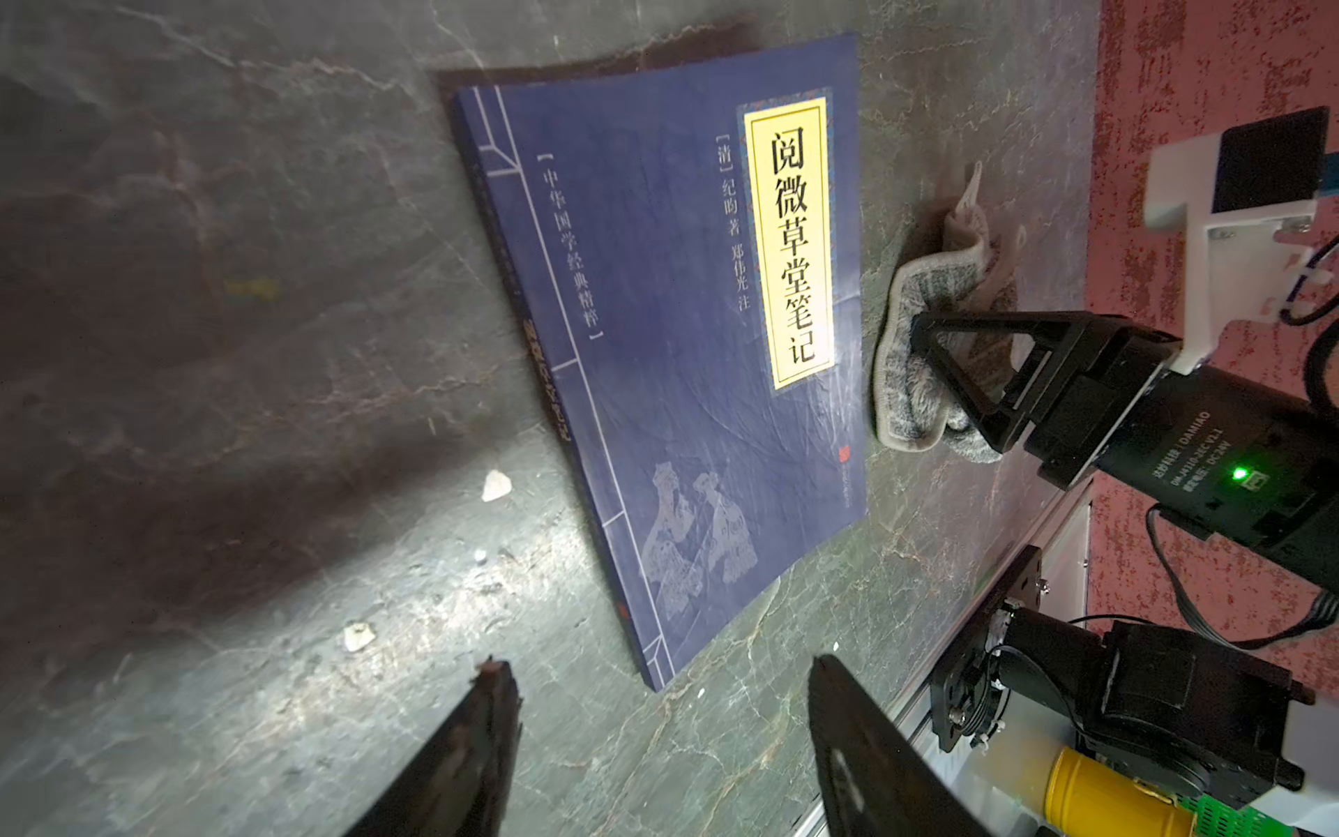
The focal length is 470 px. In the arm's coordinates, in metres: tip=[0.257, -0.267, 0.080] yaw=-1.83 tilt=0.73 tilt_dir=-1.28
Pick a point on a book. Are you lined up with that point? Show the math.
Book: pixel (667, 190)
Spot straight below the gripper: (534, 565)
Error right in the picture ≈ 0.042 m
Error up in the picture ≈ 0.110 m
Picture right, in the arm's axes = (cos(yaw), sin(yaw)) = (cos(-1.83), sin(-1.83)) = (-0.256, -0.967)
Picture up, in the arm's axes = (-sin(yaw), cos(yaw)) = (0.967, -0.256)
Move = error right * picture right + error up * picture up = 0.042 * (-0.256, -0.967) + 0.110 * (0.967, -0.256) = (0.096, -0.069) m
Goal = tip + move = (0.257, -0.267) + (0.096, -0.069) = (0.353, -0.336) m
Distance to move = sqrt(0.096^2 + (-0.069)^2) = 0.118 m
Lined up (within 0.02 m)? 0.118 >= 0.02, so no
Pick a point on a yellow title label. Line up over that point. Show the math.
Yellow title label: pixel (783, 132)
Spot straight below the gripper: (534, 565)
Error right in the picture ≈ 0.084 m
Error up in the picture ≈ 0.134 m
Picture right, in the arm's axes = (cos(yaw), sin(yaw)) = (cos(-1.83), sin(-1.83)) = (-0.256, -0.967)
Picture up, in the arm's axes = (-sin(yaw), cos(yaw)) = (0.967, -0.256)
Move = error right * picture right + error up * picture up = 0.084 * (-0.256, -0.967) + 0.134 * (0.967, -0.256) = (0.108, -0.116) m
Goal = tip + move = (0.257, -0.267) + (0.108, -0.116) = (0.365, -0.383) m
Distance to move = sqrt(0.108^2 + (-0.116)^2) = 0.158 m
Lined up before the move (within 0.02 m)? 0.158 >= 0.02, so no
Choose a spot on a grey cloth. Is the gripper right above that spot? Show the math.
Grey cloth: pixel (950, 280)
Spot straight below the gripper: (534, 565)
Error right in the picture ≈ 0.234 m
Error up in the picture ≈ 0.100 m
Picture right, in the arm's axes = (cos(yaw), sin(yaw)) = (cos(-1.83), sin(-1.83)) = (-0.256, -0.967)
Picture up, in the arm's axes = (-sin(yaw), cos(yaw)) = (0.967, -0.256)
Move = error right * picture right + error up * picture up = 0.234 * (-0.256, -0.967) + 0.100 * (0.967, -0.256) = (0.037, -0.252) m
Goal = tip + move = (0.257, -0.267) + (0.037, -0.252) = (0.294, -0.519) m
Distance to move = sqrt(0.037^2 + (-0.252)^2) = 0.255 m
Lined up (within 0.02 m)? 0.255 >= 0.02, so no
